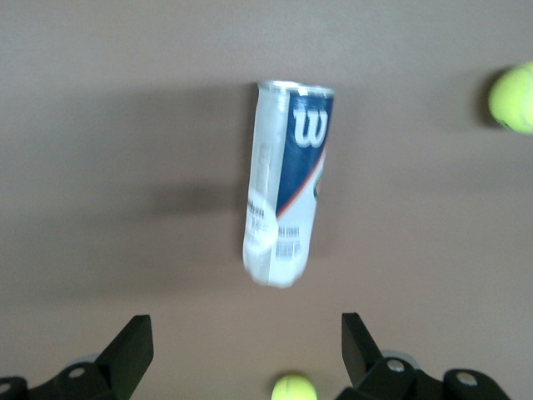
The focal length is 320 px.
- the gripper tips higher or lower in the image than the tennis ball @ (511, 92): Lower
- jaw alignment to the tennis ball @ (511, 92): Right by 0.246 metres and up by 0.147 metres
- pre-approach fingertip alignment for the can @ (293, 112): Right by 0.034 metres and up by 0.122 metres
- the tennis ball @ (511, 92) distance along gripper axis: 0.159 metres
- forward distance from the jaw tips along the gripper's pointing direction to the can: 0.128 metres
